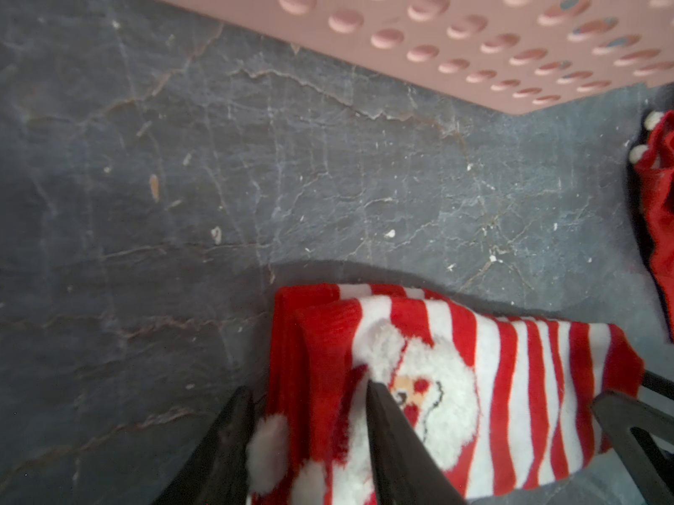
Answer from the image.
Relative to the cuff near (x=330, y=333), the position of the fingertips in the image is lower.
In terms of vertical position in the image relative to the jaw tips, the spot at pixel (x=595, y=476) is further down.
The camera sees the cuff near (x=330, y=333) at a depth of 85mm.
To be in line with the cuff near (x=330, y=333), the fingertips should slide 7mm right.
